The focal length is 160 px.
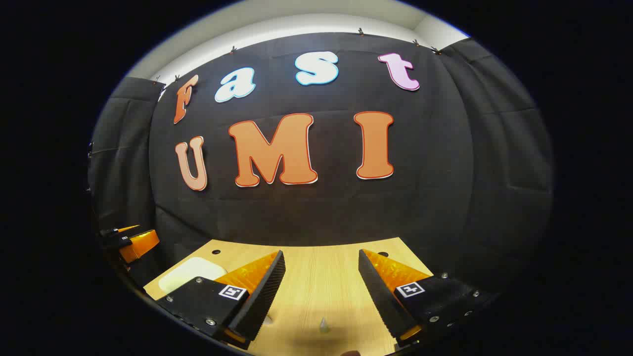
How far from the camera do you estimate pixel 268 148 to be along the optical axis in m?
0.601

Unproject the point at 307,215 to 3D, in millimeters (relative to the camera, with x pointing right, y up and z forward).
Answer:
(-39, -163, 693)

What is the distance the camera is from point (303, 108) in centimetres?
56.1

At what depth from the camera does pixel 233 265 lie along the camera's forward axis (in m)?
0.572

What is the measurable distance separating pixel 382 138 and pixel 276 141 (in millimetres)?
426

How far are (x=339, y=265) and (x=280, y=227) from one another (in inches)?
13.34

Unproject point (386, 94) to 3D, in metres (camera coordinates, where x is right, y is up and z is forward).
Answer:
(0.298, 0.424, 0.531)

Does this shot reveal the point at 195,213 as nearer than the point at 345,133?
No

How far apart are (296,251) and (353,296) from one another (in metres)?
0.393

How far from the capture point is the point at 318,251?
0.690 metres

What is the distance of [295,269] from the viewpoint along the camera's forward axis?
0.565 metres

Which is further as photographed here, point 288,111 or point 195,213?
point 195,213

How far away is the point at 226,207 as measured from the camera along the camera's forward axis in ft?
2.315

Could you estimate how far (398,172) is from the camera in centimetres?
62.4

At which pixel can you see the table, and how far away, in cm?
(321, 286), 45.0 cm

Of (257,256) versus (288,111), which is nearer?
(288,111)

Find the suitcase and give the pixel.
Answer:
[190, 274]

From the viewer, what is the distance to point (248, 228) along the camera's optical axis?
0.738 metres

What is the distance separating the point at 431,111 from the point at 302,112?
1.979ft
